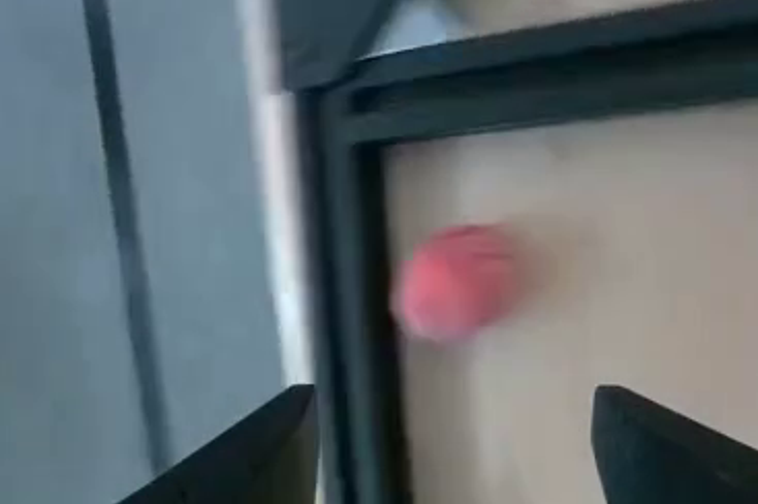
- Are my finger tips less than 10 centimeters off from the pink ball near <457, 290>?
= Yes
